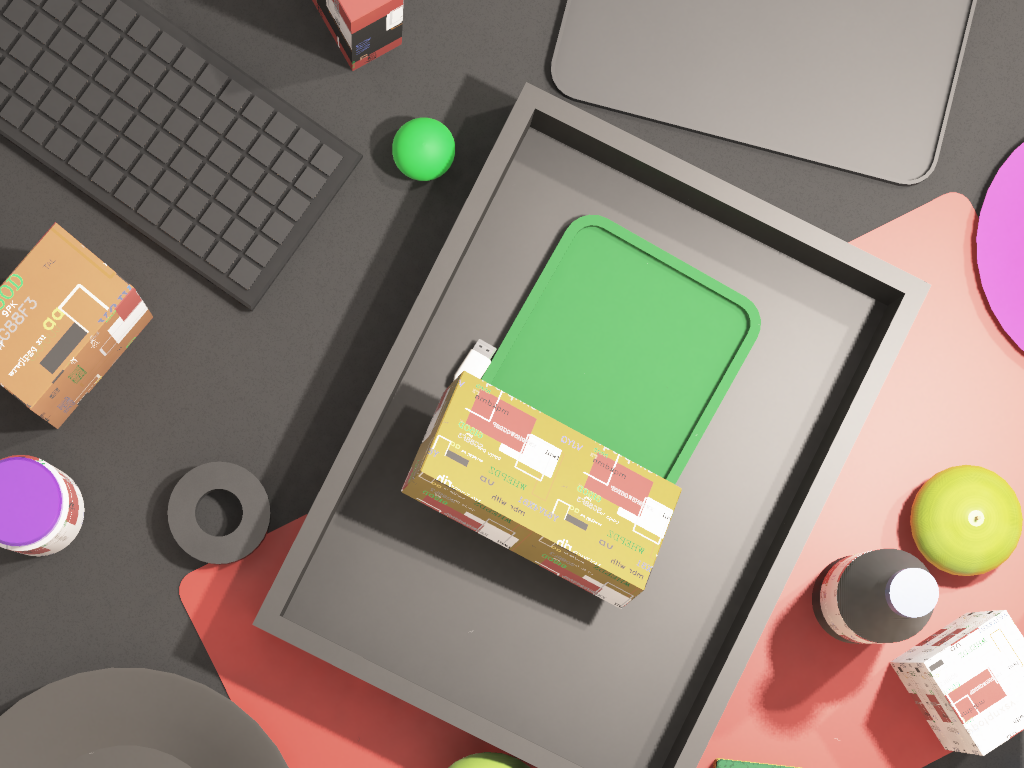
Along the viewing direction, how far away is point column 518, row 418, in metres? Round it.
2.0

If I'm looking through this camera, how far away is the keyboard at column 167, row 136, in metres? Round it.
2.1

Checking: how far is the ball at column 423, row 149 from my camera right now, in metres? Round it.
2.1

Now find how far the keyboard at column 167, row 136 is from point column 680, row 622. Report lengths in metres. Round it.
0.5

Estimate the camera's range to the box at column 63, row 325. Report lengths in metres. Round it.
1.9

